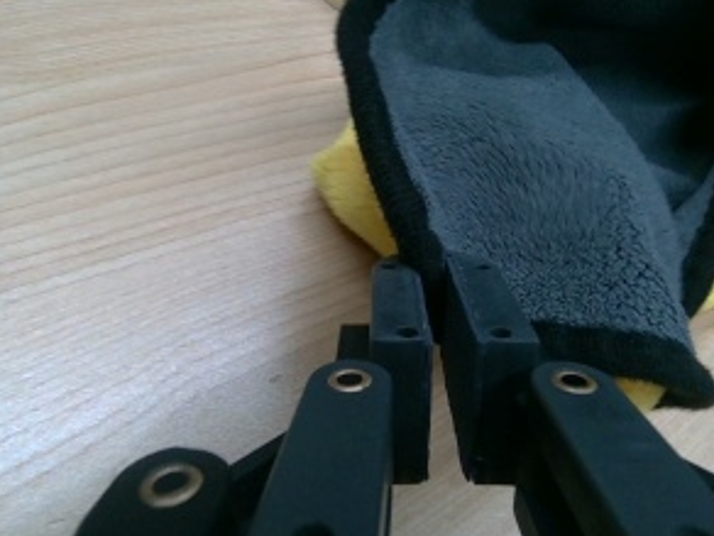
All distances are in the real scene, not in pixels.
* **d(the spot at (213, 37), the spot at (705, 490)):** 21.6 centimetres.
* **distance camera to the spot at (541, 59):** 18.9 centimetres.
* **the spot at (162, 45) z distance from camera:** 20.2 centimetres.
* **larger camera distance the spot at (213, 37) or the spot at (81, 226):** The spot at (213, 37).
* **distance from camera to the spot at (277, 329):** 14.4 centimetres.
* **the spot at (15, 431) depth:** 11.5 centimetres.
* **camera-to-spot at (705, 490) distance:** 5.1 centimetres.
